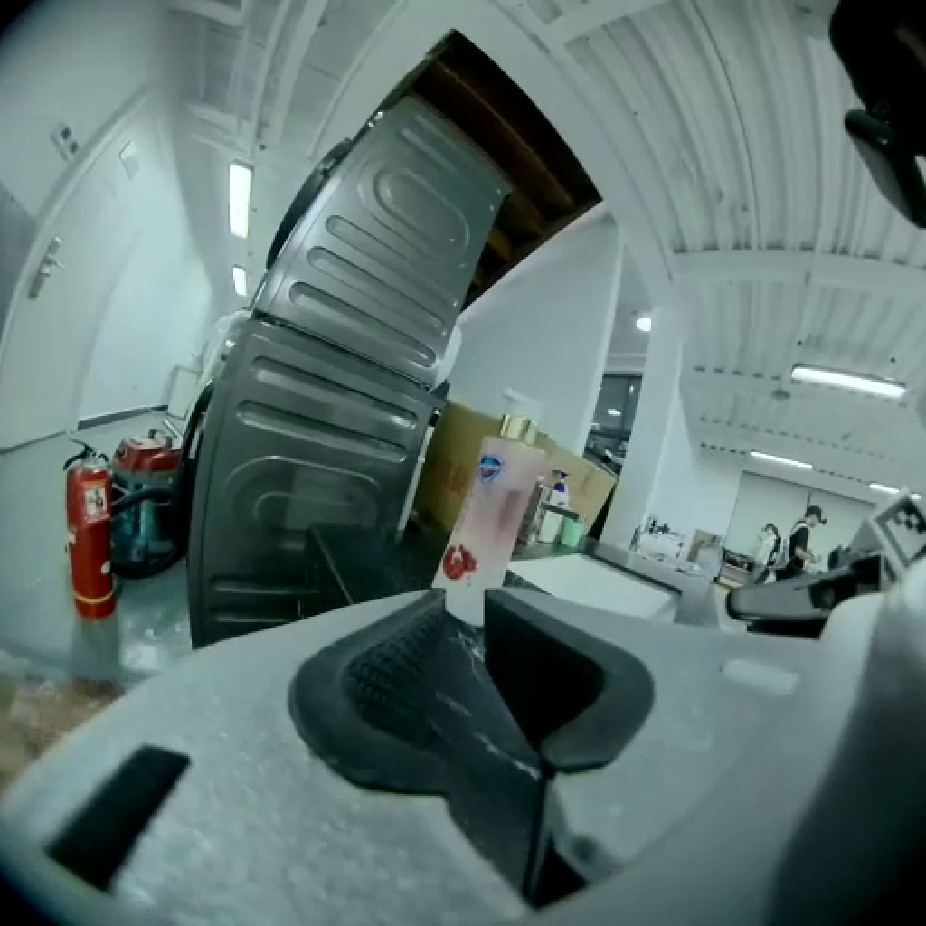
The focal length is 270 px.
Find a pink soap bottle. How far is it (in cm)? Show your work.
Location: (483, 541)
Edges: (465, 498), (521, 519)
Size in the image = √((521 - 465)² + (519 - 498)²) = 60 px
Real size ≈ 5.8 cm
Distance = focal length × real size / size in the image = 270 × 5.8 / 60 = 26.1 cm
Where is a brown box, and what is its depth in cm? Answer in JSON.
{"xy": [454, 449], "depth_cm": 93.9}
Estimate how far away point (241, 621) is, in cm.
49.9
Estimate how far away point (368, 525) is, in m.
0.705
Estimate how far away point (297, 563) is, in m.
0.589
